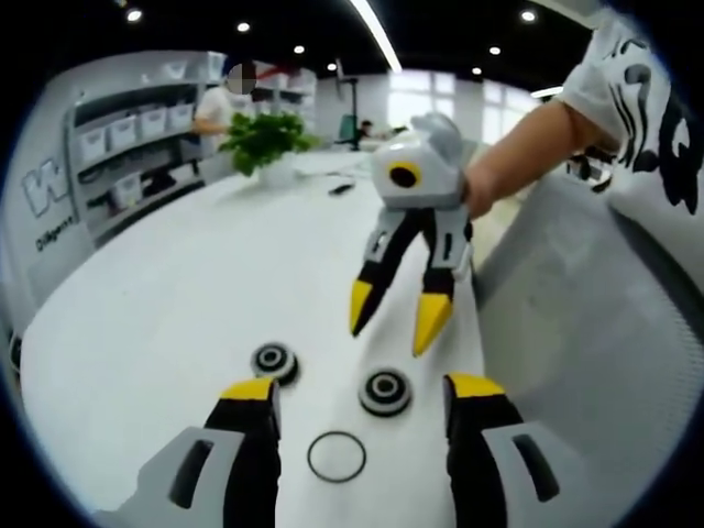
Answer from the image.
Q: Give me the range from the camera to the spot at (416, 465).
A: ~0.123m
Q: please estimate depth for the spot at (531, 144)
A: ~0.196m
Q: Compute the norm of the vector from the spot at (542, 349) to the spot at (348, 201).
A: ~0.541m
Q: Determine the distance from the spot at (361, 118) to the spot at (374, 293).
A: ~4.921m
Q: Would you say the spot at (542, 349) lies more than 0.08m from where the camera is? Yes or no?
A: yes
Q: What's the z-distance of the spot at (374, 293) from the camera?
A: ~0.204m
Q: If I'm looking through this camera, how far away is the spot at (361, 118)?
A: ~4.027m
